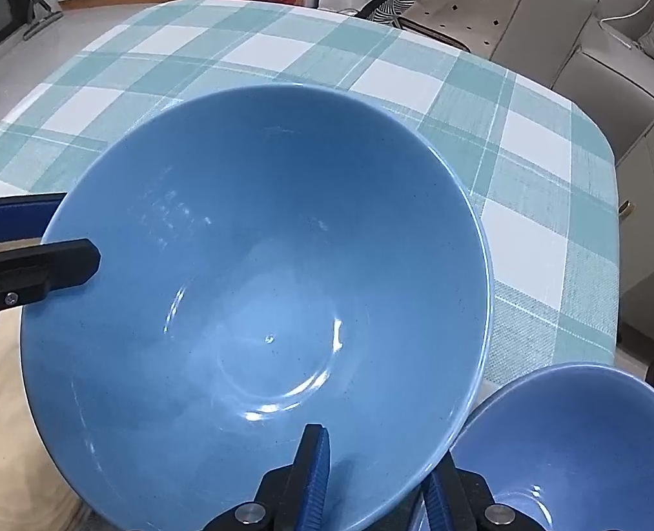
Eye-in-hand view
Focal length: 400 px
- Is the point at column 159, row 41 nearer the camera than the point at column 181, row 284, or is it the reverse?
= point at column 181, row 284
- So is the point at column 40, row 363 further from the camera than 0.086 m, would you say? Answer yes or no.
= Yes
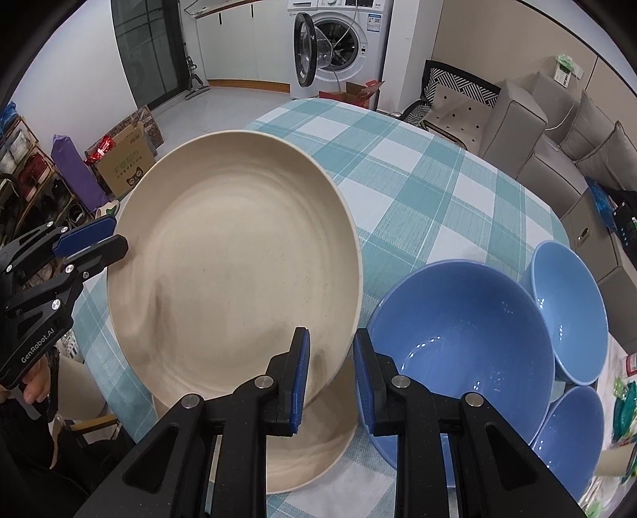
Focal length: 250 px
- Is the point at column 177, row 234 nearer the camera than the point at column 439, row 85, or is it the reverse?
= point at column 177, row 234
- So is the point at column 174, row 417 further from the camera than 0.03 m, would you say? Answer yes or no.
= Yes
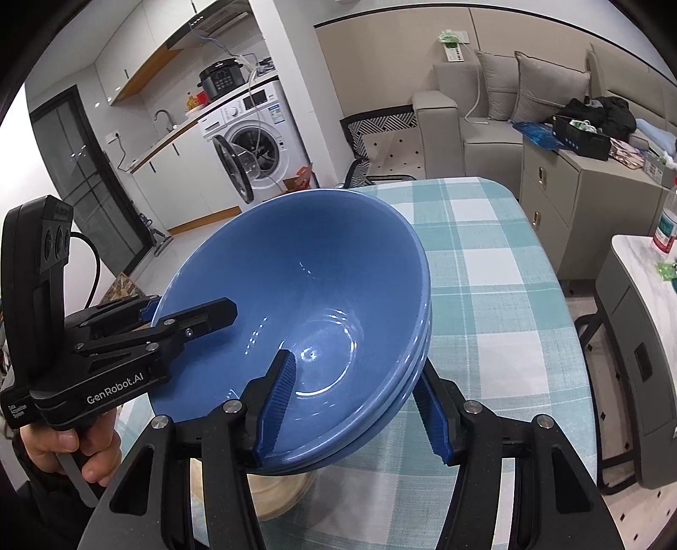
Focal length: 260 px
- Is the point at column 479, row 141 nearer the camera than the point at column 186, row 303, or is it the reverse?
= point at column 186, row 303
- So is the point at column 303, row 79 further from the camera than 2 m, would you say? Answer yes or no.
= No
